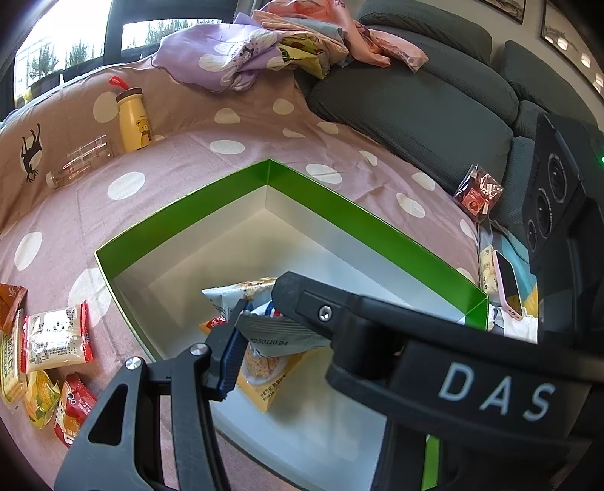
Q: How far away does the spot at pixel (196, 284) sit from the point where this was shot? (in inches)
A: about 8.3 inches
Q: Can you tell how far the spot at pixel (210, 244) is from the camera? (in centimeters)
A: about 24.5 centimeters
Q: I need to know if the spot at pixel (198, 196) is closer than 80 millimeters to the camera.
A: no
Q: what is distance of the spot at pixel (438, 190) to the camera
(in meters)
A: about 0.549 meters
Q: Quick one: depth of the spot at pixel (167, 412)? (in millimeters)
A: about 125 millimeters
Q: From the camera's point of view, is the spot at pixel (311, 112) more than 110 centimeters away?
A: no
